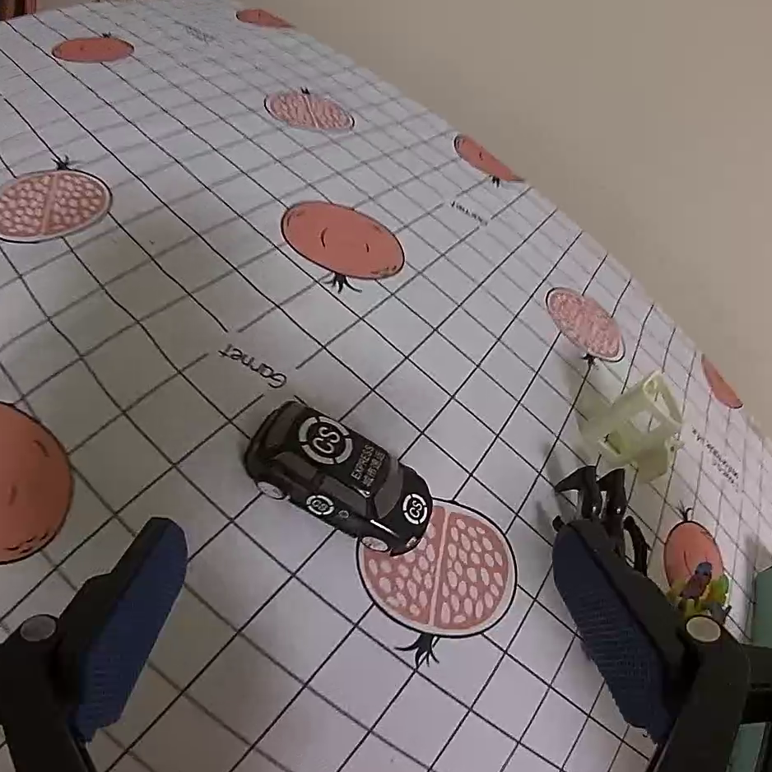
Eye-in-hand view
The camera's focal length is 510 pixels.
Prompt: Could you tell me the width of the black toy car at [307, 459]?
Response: 3.3 cm

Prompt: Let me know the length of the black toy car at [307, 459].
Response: 7.1 cm

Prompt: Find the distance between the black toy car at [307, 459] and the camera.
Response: 16.6 cm

